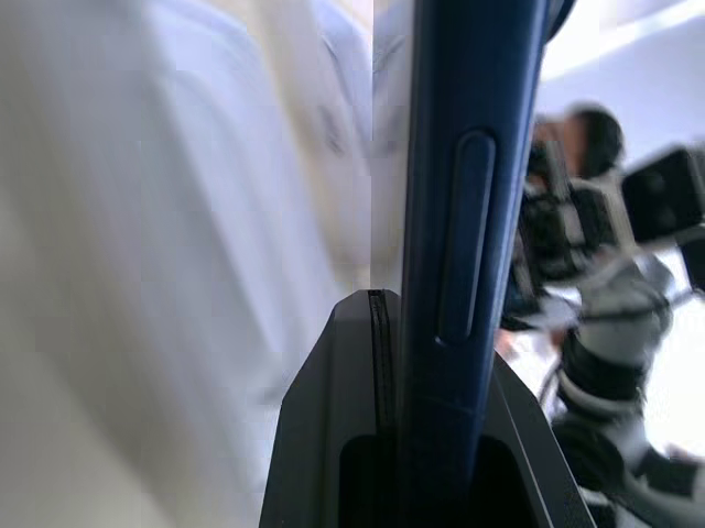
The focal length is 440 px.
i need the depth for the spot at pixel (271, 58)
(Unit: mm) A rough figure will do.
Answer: 207 millimetres
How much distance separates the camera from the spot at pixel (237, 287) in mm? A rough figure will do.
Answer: 147 millimetres
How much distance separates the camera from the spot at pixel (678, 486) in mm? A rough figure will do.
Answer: 329 millimetres
